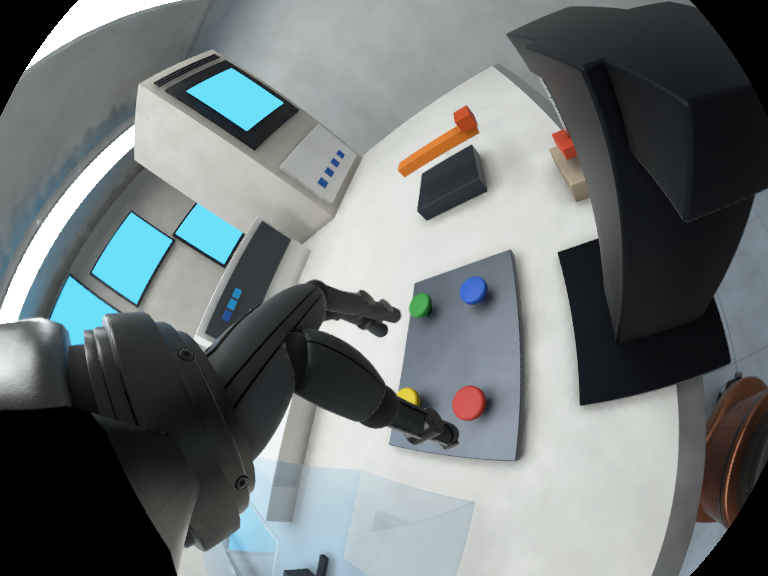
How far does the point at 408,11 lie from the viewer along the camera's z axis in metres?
1.155

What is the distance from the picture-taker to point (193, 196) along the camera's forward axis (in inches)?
45.92

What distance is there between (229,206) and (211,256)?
194.4cm

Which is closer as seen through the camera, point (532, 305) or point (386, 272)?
point (532, 305)

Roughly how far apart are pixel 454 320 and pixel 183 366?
37.2 centimetres

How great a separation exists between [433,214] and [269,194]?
0.922 m

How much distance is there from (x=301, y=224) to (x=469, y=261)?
1074 millimetres

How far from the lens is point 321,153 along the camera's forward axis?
1221 millimetres

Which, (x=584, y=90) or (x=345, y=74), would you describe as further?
(x=345, y=74)

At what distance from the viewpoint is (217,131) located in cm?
81.4

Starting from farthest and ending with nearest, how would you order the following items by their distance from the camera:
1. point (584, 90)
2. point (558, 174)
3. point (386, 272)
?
point (386, 272), point (558, 174), point (584, 90)

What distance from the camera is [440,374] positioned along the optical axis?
34.6 centimetres

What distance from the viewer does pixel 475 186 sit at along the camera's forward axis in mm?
482

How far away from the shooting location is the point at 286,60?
1614 millimetres

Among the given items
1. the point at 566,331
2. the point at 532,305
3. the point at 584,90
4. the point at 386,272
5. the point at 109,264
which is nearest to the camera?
the point at 584,90

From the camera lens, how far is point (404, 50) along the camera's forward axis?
4.896ft

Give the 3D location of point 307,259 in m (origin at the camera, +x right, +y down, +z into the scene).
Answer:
(-0.371, -0.138, 1.186)

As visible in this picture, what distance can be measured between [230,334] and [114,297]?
11.170 feet

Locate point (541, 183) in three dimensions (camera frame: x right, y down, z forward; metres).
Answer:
(0.295, -0.196, 0.383)

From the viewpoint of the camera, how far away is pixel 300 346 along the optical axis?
0.076 meters

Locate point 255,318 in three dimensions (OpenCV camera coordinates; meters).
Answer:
(-0.042, 0.010, 0.076)

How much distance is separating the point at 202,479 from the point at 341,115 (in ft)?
9.245
